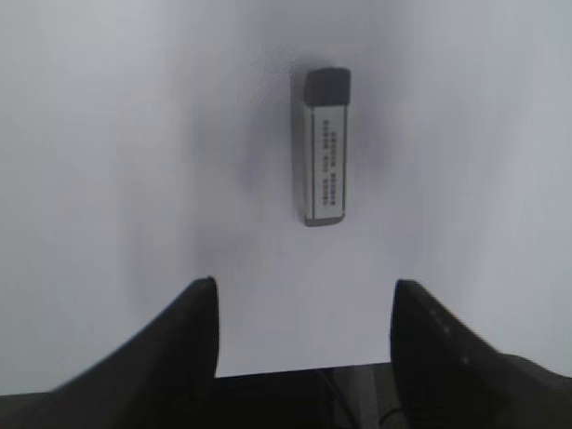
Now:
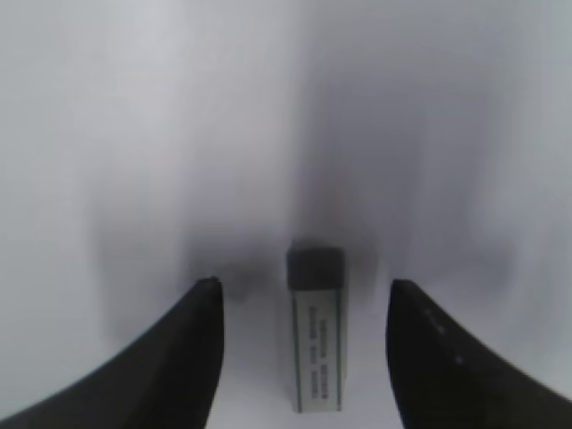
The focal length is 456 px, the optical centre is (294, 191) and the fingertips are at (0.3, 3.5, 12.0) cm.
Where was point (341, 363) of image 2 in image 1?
[345, 174]
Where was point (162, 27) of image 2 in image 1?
out of view
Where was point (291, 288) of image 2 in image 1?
[309, 104]
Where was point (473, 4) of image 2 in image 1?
out of view
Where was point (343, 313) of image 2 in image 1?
[348, 129]
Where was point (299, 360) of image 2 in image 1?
[314, 168]
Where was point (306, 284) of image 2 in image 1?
[321, 100]
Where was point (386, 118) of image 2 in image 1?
out of view
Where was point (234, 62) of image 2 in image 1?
out of view
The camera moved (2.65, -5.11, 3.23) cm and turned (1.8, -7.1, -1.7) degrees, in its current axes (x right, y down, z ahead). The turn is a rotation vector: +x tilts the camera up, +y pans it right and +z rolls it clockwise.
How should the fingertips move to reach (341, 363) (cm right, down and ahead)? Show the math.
In image 1: (345, 174)
Lens distortion: small
Corrected for the turn = (345, 174) rotated by (-1.8, 7.1, 1.7) degrees = (404, 191)
Parallax in y = 191 - 363 = -172 px
Pixels from centre = 191 - 191 = 0 px
Depth = (focal length · move down - pixels from centre · move ahead) / parallax = (456 · (-5.11) - 0 · 3.23) / (-172) = (-2330.16 - 0) / (-172) = -2330.16 / (-172) = 13.5 cm
Right of the camera = (x - centre x) · depth / focal length = (341 - 294) · 13.5 / 456 = 1.4 cm
Down from the camera = (y - centre y) · depth / focal length = (363 - 191) · 13.5 / 456 = 5.1 cm
From the fingertips = (right, down, depth) - fingertips = (1.4, 5.1, 13.5) - (0.3, 3.5, 12.0) = (1.1, 1.6, 1.5) cm
Between the fingers? no
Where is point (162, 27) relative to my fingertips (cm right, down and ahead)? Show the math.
In image 1: out of view, so can't triangulate
Estimated depth ≈ 10.2 cm
Right of the camera = (x - centre x) · depth / focal length = (162 - 294) · 10.2 / 456 = -3.0 cm
Down from the camera = (y - centre y) · depth / focal length = (27 - 191) · 10.2 / 456 = -3.7 cm
From the fingertips = (right, down, depth) - fingertips = (-3.0, -3.7, 10.2) - (0.3, 3.5, 12.0) = (-3.3, -7.2, -1.8) cm
Between the fingers? no
